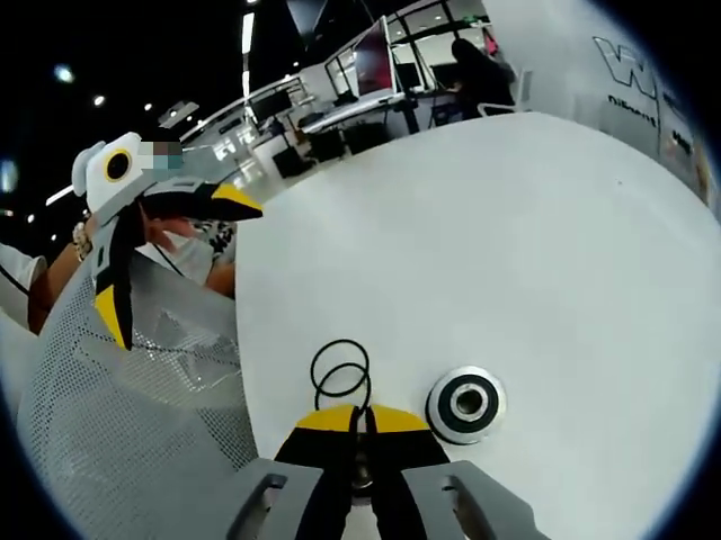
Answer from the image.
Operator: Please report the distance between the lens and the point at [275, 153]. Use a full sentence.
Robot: Looking through the camera, the point at [275, 153] is about 2.965 m away.
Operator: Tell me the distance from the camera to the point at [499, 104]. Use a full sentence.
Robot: Looking through the camera, the point at [499, 104] is about 1.082 m away.
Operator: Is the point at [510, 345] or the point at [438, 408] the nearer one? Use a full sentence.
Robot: From the camera's viewpoint, the closer of the point at [510, 345] and the point at [438, 408] is the point at [438, 408].
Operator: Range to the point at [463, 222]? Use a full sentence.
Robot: The camera is separated from the point at [463, 222] by 0.217 m.
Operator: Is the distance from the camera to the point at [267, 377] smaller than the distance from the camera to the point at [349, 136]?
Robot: Yes.
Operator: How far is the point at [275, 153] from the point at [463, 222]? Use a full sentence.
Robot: As the crow flies, the point at [275, 153] to the point at [463, 222] is 3.617 m.
